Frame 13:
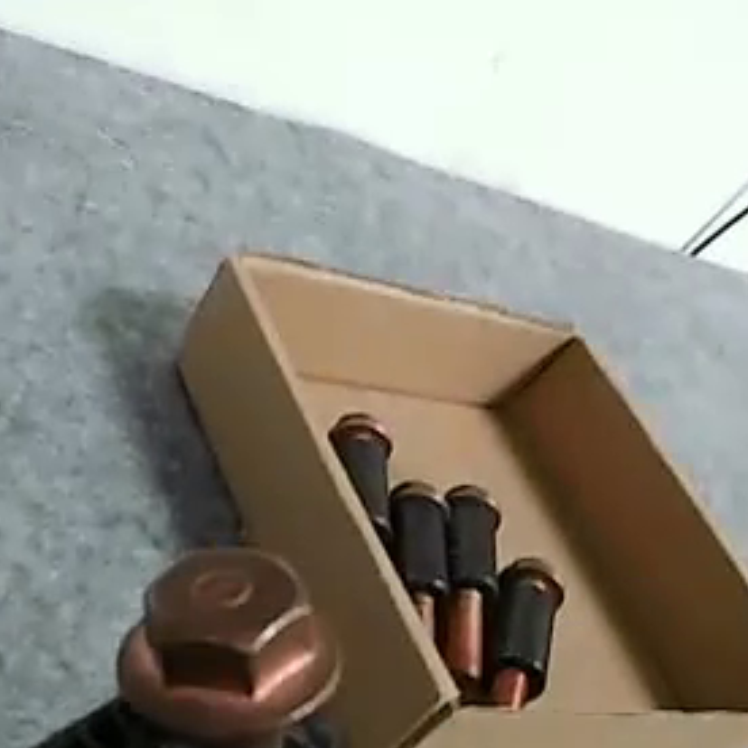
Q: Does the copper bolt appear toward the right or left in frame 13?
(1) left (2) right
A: 1
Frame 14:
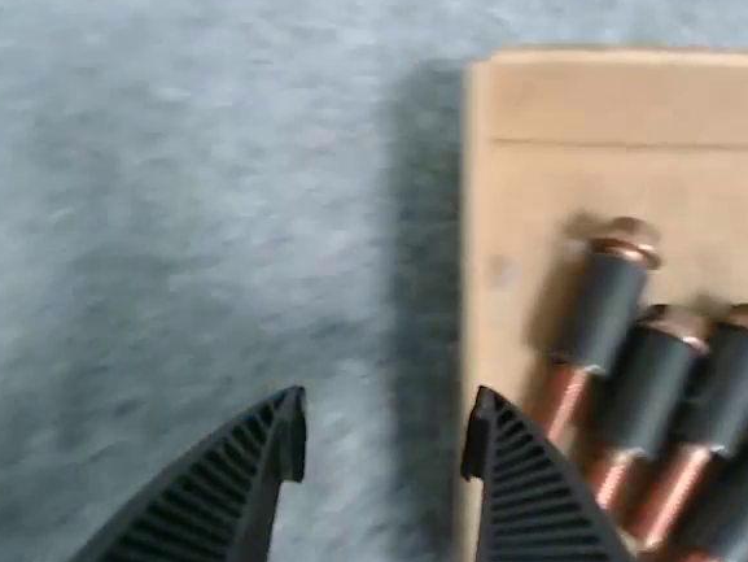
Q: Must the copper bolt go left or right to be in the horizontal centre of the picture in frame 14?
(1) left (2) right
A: 1
